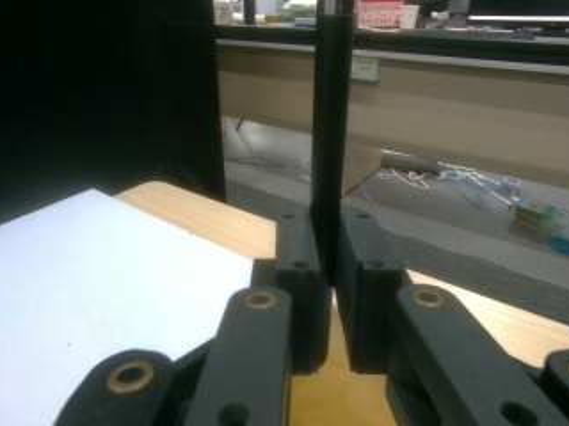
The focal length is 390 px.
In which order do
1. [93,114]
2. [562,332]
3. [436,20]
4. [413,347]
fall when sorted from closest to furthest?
[413,347] < [562,332] < [93,114] < [436,20]

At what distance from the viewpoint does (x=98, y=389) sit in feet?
0.172

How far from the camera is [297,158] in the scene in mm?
2234

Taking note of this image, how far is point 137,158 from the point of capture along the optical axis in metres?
1.168

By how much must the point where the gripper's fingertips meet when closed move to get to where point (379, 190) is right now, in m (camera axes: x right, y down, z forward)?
(0.458, -0.116, 1.785)

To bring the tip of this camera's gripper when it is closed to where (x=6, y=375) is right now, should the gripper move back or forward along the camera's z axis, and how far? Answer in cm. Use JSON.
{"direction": "forward", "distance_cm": 16.1}

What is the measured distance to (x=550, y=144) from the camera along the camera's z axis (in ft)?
3.917

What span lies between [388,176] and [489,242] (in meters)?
0.649

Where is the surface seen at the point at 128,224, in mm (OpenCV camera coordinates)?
(-179, 13, 446)

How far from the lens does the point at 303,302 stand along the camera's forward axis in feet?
0.257

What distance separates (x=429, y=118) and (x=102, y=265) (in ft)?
4.090

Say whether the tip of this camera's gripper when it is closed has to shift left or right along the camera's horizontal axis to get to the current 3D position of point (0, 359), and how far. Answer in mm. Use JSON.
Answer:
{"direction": "left", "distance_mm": 219}

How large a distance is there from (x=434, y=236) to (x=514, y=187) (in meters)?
0.683

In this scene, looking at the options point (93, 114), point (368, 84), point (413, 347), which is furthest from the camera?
point (368, 84)

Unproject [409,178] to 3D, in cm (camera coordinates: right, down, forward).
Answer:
(65.3, -18.1, 200.7)

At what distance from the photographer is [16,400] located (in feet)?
0.839

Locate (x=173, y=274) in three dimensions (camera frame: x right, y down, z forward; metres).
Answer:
(-0.105, 0.058, 0.368)

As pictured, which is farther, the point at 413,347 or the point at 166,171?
the point at 166,171

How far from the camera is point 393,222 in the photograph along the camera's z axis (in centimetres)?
164.9

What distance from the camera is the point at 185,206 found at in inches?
20.30

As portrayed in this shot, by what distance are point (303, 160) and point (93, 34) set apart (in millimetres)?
1382

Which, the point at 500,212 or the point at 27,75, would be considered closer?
the point at 27,75

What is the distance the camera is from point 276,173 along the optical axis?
209.4cm

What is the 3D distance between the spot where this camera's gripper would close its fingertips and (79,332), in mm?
274

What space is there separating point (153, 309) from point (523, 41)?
2.815ft

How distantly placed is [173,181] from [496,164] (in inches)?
43.47
